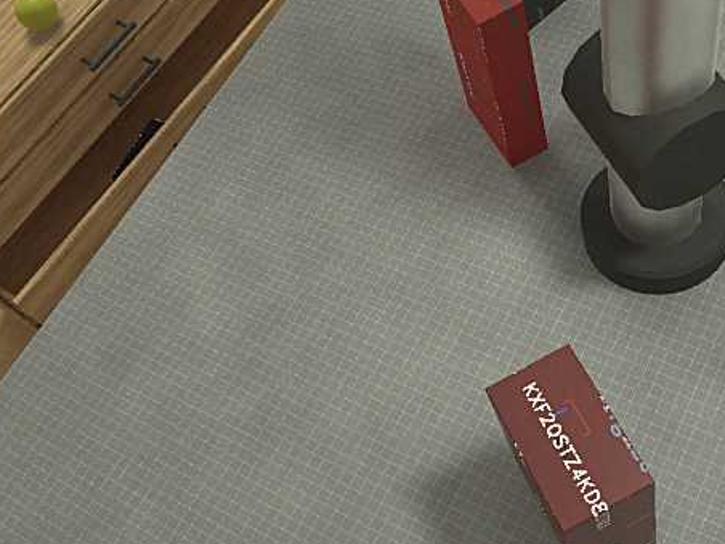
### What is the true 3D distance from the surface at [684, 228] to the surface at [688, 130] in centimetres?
It's about 14.8 centimeters.

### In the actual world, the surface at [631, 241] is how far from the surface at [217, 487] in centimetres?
It's about 37.1 centimeters.

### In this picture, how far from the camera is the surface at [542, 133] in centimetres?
Roughly 77.1 centimeters from the viewpoint.

